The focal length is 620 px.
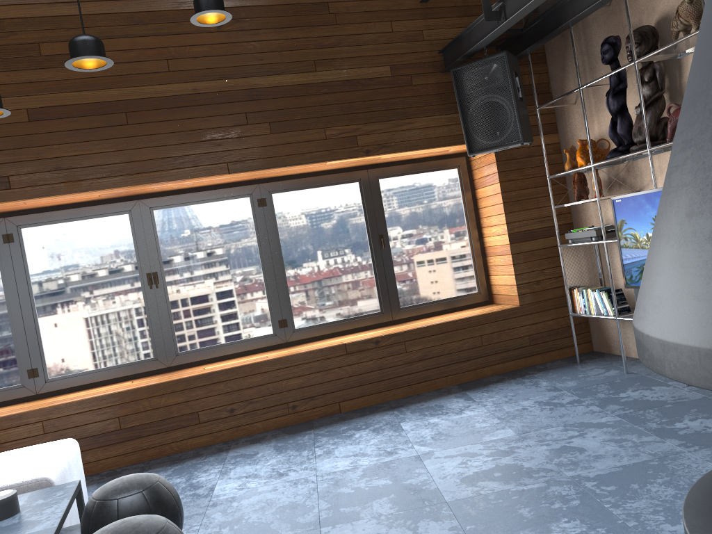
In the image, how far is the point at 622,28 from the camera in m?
4.51

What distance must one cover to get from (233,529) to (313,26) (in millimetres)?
3668

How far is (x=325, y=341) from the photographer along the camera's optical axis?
5107 mm

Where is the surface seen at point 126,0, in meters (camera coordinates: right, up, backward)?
(-1.65, 1.91, -4.43)

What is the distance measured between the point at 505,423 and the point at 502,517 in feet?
4.25

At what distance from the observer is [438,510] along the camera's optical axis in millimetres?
2814

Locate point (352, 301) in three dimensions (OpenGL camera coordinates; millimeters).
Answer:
(-27, -310, -5354)

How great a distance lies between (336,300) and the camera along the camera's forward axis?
5313 millimetres

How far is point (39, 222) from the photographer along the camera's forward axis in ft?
15.3

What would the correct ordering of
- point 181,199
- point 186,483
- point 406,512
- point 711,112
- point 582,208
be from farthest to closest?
point 582,208 > point 181,199 > point 186,483 > point 406,512 > point 711,112

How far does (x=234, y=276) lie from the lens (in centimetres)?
508

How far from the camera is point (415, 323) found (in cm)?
527

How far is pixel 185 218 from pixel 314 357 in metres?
1.53

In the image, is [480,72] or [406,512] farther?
[480,72]

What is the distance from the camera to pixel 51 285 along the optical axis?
185 inches

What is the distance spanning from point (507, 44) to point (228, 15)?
2.87m

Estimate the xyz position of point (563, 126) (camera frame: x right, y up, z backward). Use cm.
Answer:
(180, 120, -535)

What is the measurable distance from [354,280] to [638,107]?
8.40 feet

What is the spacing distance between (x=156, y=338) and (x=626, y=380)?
3545 mm

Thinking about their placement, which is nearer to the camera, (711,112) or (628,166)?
(711,112)

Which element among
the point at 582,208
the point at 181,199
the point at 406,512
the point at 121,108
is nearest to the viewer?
the point at 406,512

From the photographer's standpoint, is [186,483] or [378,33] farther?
[378,33]

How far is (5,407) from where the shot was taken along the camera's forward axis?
14.8ft
